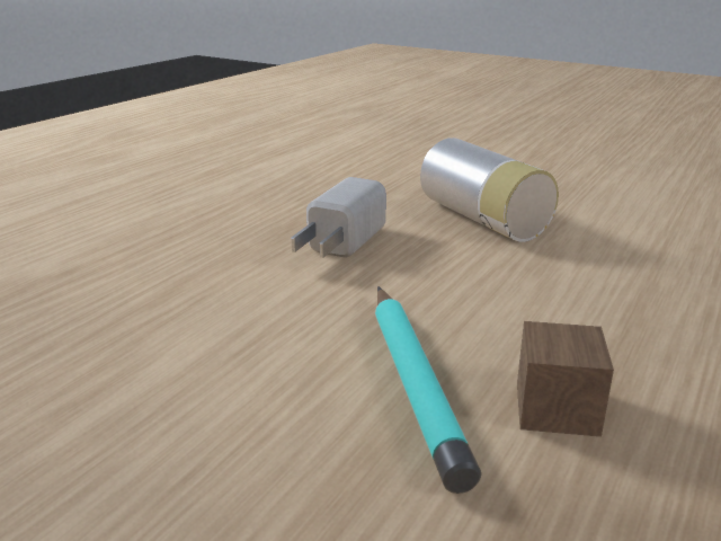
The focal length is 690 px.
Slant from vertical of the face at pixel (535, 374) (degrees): 0
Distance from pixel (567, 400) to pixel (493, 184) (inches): 5.3
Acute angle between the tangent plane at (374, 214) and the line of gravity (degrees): 0
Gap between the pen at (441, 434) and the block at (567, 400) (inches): 0.7
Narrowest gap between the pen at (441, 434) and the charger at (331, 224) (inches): 1.1
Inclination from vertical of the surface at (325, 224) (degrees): 0
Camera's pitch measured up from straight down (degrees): 64
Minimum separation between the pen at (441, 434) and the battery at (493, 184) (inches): 2.8
